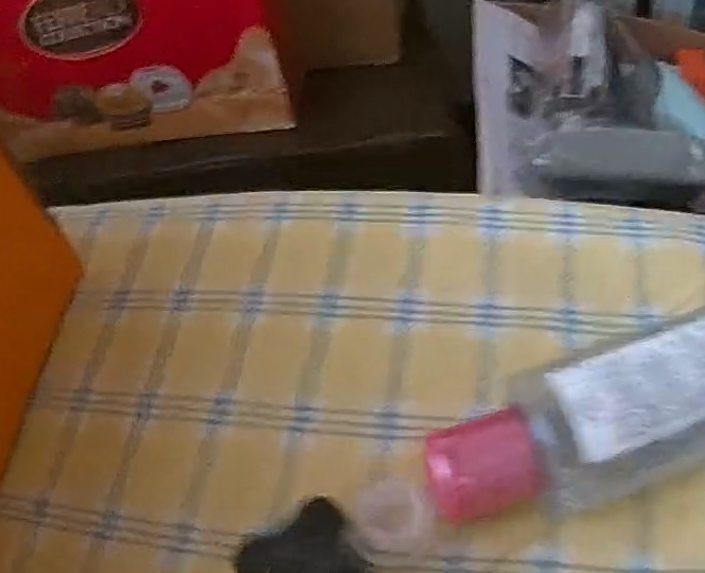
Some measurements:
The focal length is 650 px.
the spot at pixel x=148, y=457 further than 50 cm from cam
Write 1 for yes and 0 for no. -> 0
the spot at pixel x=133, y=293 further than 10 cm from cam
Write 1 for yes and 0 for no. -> 1
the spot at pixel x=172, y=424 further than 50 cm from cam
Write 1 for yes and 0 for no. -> 0
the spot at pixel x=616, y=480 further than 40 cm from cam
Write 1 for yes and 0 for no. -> 0
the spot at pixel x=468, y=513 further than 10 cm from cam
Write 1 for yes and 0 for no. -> 1
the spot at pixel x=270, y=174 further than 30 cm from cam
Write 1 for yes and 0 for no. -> 1
